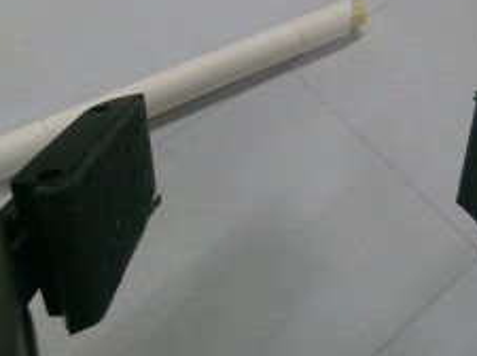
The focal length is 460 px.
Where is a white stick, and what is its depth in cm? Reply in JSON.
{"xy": [179, 90], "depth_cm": 15.6}
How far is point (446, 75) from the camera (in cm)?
16.9
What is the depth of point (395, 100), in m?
0.16
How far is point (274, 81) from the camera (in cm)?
16.7
